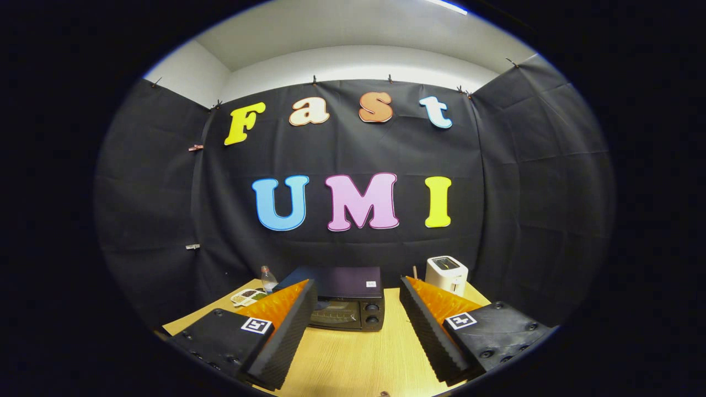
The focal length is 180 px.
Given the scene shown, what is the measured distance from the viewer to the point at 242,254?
2.760 ft

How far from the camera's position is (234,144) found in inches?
34.71

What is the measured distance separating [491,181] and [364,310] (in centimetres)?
106.3

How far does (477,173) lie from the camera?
92.1cm

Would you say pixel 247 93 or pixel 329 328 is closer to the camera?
pixel 329 328

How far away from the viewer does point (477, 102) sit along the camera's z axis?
2.924 ft

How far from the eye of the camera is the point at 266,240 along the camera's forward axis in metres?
0.867

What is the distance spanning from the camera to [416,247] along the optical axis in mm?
877

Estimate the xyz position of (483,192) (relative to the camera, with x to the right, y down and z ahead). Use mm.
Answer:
(772, -92, 921)

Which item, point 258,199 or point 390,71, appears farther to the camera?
point 390,71

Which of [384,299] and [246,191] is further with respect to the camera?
[246,191]

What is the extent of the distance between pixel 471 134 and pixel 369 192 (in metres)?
0.834

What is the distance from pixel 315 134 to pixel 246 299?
1.011 metres

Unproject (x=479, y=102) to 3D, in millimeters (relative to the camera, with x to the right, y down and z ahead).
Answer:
(884, -869, 876)

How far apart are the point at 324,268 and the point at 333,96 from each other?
1093 millimetres

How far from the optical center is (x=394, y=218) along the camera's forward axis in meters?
0.883

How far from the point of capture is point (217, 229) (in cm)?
84.9
